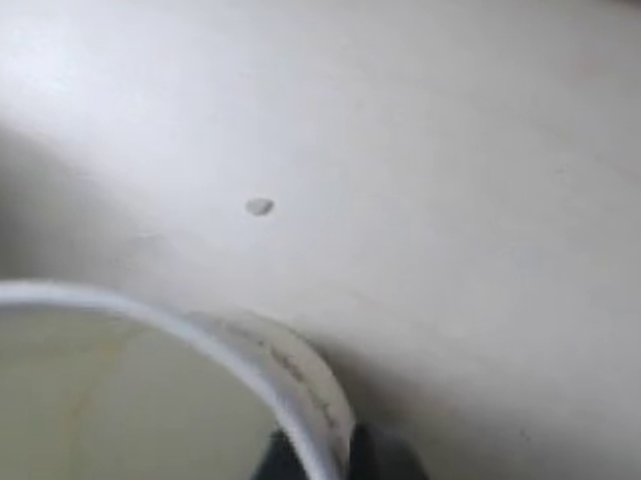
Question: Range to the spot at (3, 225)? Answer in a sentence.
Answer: The distance between the lens and the spot at (3, 225) is 8.8 inches.

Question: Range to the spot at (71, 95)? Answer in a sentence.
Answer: The distance between the lens and the spot at (71, 95) is 8.7 inches.

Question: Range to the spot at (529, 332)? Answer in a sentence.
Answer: The distance between the lens and the spot at (529, 332) is 6.8 inches.

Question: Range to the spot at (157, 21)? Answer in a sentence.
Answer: The distance between the lens and the spot at (157, 21) is 8.4 inches.

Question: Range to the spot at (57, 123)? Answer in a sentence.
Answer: The distance between the lens and the spot at (57, 123) is 8.7 inches.

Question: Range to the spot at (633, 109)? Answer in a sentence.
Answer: The distance between the lens and the spot at (633, 109) is 6.7 inches.

